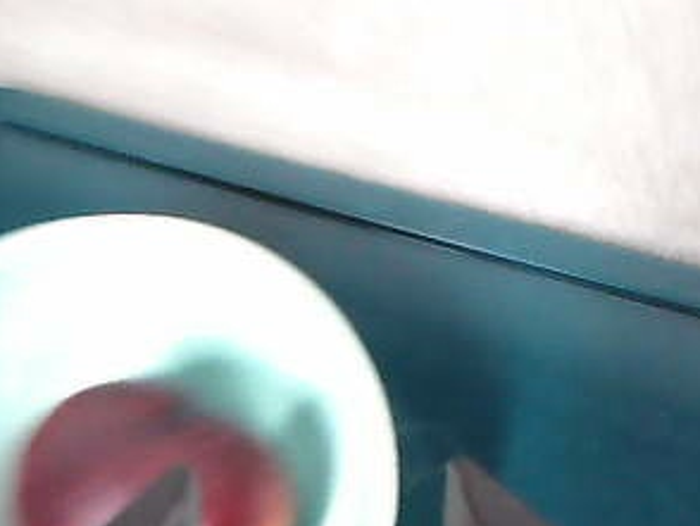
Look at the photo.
1. Quick one: depth of pixel x=553, y=284?
273 mm
2. Let me know the depth of pixel x=472, y=139.
291 mm
3. Distance of pixel x=77, y=182 from camera < 100 mm?
no
